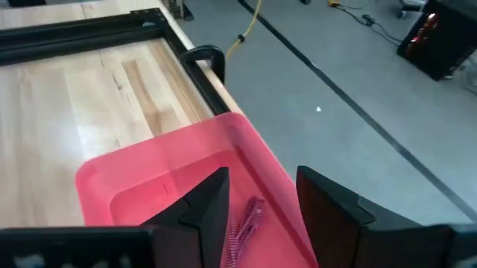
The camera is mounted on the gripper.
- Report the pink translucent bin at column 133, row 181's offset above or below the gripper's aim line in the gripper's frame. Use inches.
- Go 3.9 in down.
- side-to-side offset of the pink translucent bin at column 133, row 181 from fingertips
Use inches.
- 5.6 in left, more or less.
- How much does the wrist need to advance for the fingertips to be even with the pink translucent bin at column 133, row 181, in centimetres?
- Estimated 15.6 cm.
